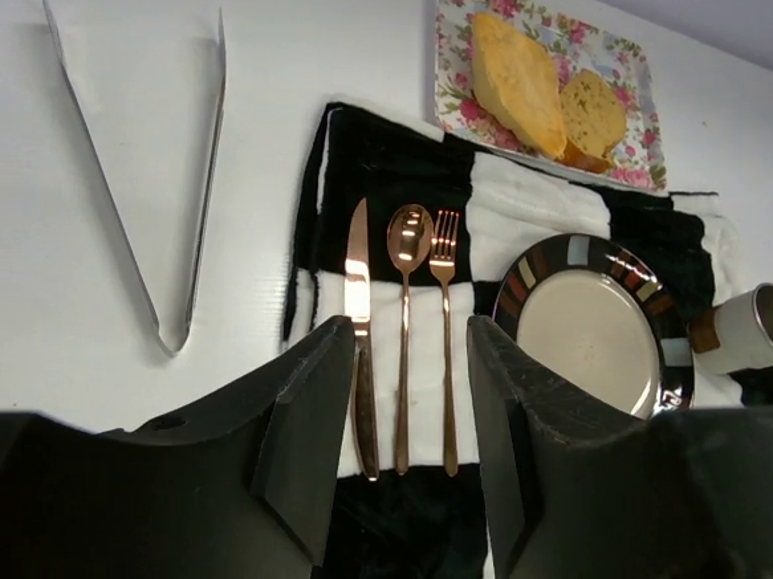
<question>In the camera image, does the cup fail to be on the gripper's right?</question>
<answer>no</answer>
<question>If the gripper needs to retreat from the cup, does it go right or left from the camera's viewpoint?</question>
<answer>left</answer>
